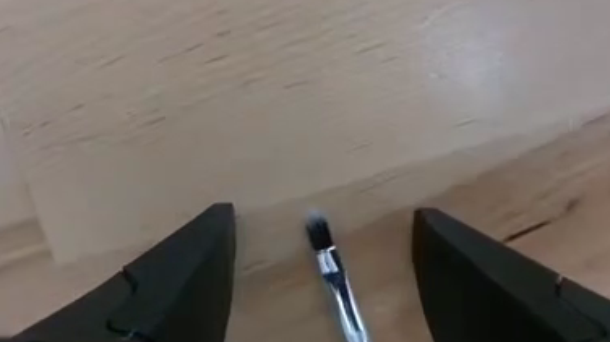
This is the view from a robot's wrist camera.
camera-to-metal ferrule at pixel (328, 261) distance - 10 cm
